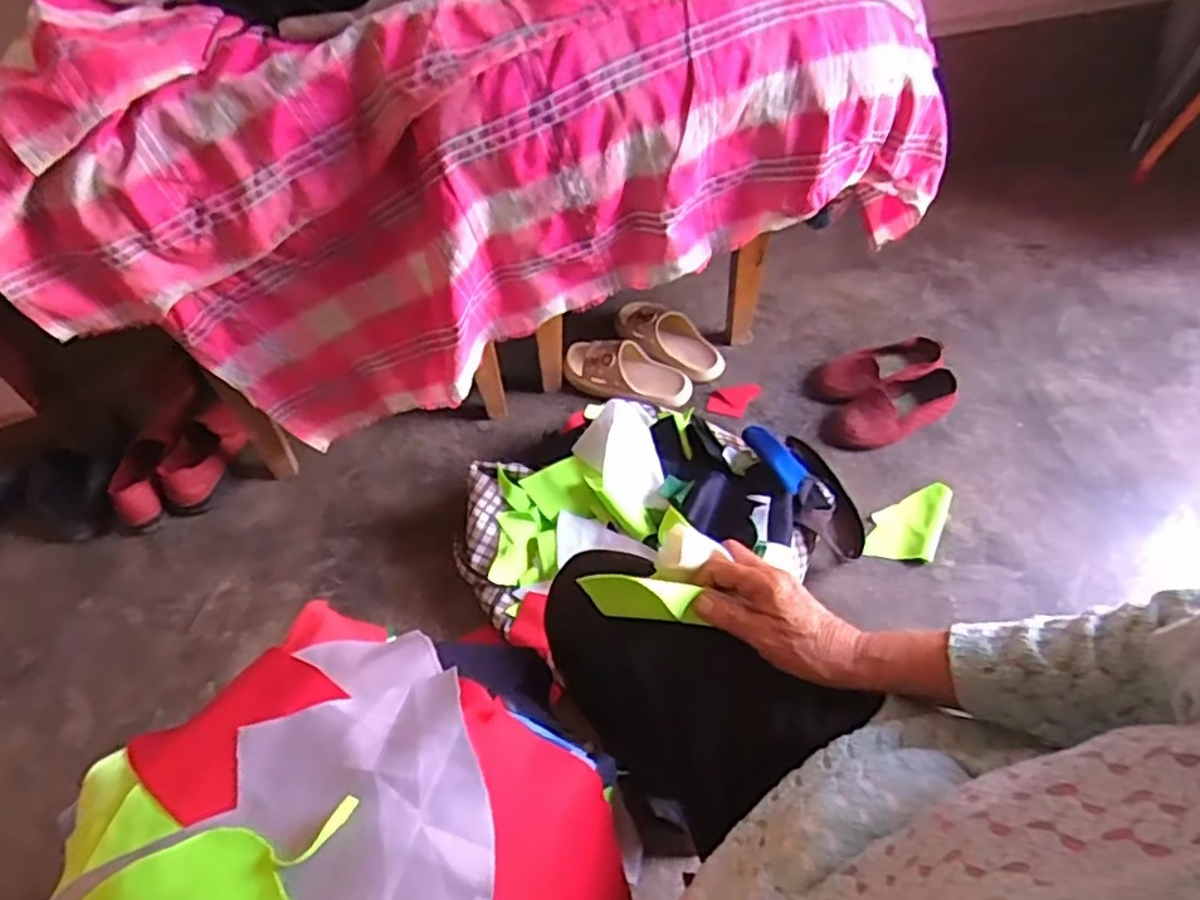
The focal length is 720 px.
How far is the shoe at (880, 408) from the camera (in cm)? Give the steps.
Edges: (829, 444), (955, 376)
Actual size across the view ≈ 23.2 cm
Size in the image = sqrt((955 - 829)^2 + (444 - 376)^2) = 143 px
Distance = focal length * actual size / size in the image = 720 * 23.2 / 143 = 116.8 cm
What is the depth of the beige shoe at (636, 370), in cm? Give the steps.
Edges: (564, 359), (691, 382)
Actual size across the view ≈ 21.9 cm
Size in the image = sqrt((691 - 564)^2 + (382 - 359)^2) = 129 px
Distance = focal length * actual size / size in the image = 720 * 21.9 / 129 = 122.2 cm
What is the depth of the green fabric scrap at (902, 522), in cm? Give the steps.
Edges: (868, 518), (948, 518)
Actual size across the view ≈ 11.9 cm
Size in the image = 948 - 868 = 80 px
Distance = focal length * actual size / size in the image = 720 * 11.9 / 80 = 107.1 cm
